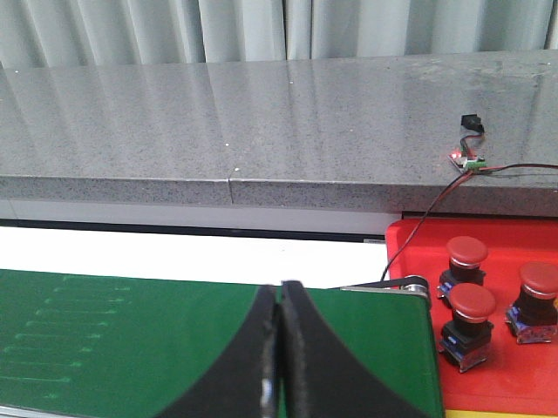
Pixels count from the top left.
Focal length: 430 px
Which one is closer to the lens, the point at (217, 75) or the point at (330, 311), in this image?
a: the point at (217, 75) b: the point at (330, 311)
b
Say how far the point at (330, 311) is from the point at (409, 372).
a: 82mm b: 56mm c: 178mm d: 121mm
a
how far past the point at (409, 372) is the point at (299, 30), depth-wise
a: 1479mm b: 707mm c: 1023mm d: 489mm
b
